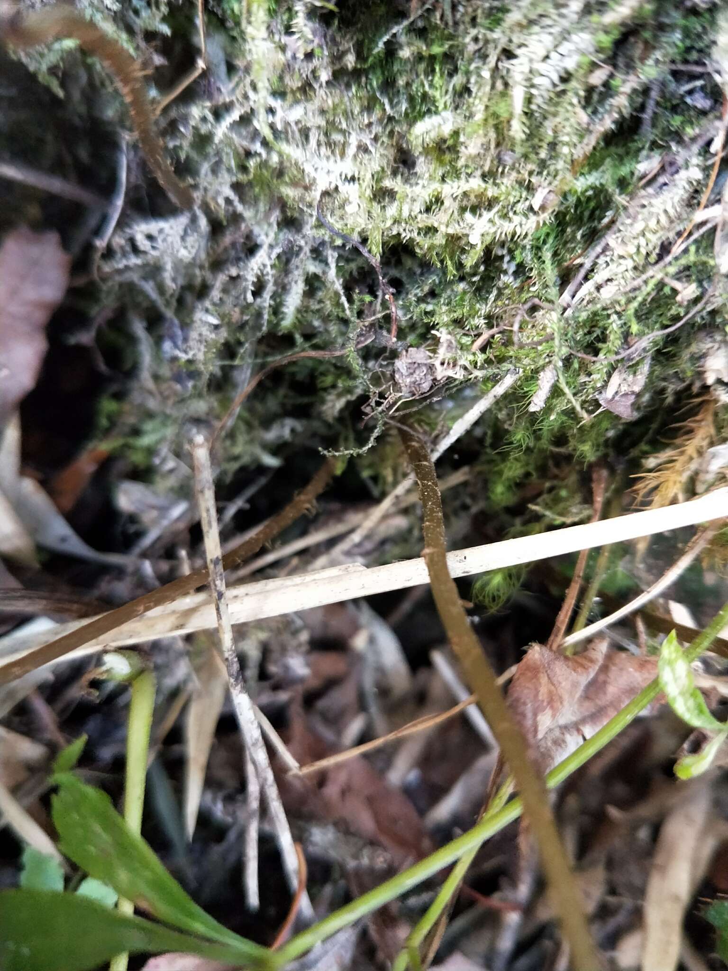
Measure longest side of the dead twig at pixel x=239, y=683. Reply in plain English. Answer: I'd say 7.9 cm.
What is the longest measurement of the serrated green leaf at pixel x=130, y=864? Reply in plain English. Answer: 3.6 cm, roughly.
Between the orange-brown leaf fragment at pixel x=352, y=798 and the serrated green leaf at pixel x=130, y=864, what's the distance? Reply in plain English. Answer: Close to 4.3 cm.
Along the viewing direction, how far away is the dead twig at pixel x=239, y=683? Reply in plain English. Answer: Close to 11.3 cm.
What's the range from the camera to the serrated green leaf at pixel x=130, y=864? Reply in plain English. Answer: Around 9.6 cm.
